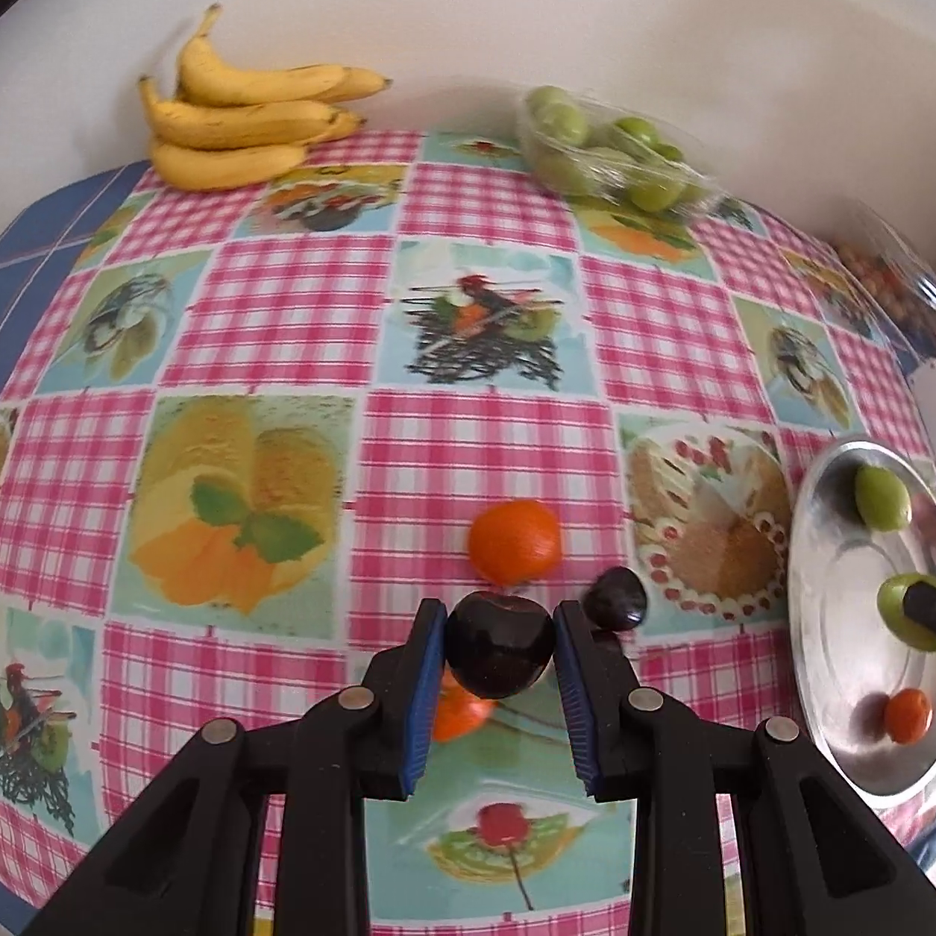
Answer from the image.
Say the silver metal bowl at [849, 661] is blown rightward. Does it drift toward the edge or the middle of the image? -> The edge.
Is a small leftward camera yaw a good way to centre the silver metal bowl at [849, 661]? -> No.
